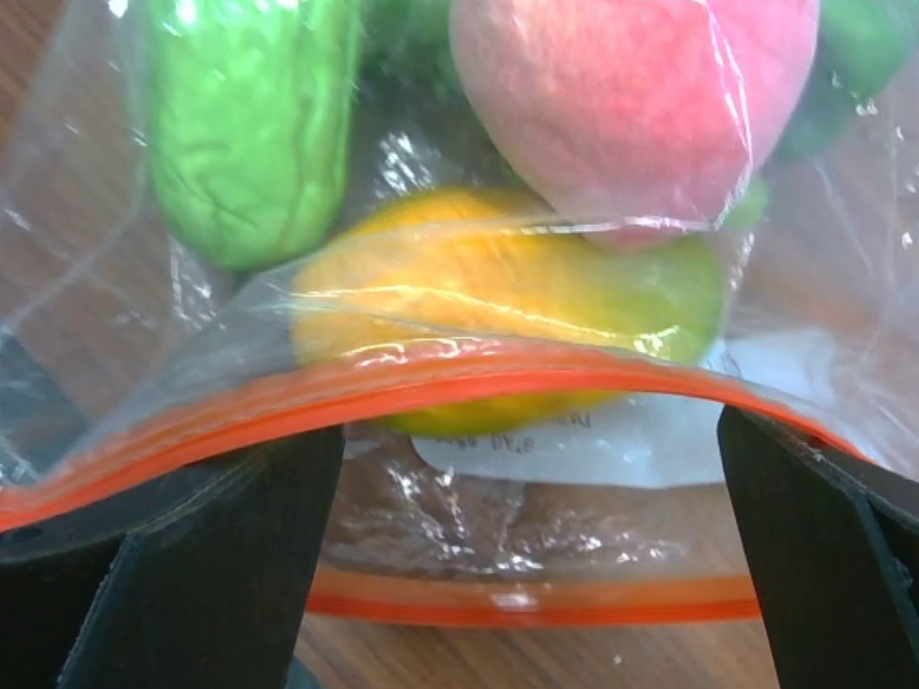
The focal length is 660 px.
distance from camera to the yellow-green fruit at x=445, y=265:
14.6 centimeters
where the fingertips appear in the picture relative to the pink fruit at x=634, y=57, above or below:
below
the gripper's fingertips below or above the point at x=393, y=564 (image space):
above
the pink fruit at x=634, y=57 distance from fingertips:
7.9 centimeters
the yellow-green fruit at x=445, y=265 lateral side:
left
